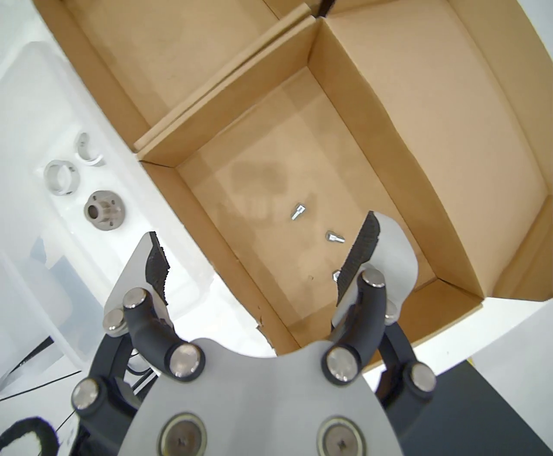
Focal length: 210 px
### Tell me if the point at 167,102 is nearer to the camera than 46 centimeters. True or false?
true

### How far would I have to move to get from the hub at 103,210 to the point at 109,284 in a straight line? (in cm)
11.8 centimeters

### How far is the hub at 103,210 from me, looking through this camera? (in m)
0.262 meters

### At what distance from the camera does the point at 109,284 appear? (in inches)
11.9 inches

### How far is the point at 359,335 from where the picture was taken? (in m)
0.063 meters

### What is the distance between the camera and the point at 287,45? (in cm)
18.3 centimeters

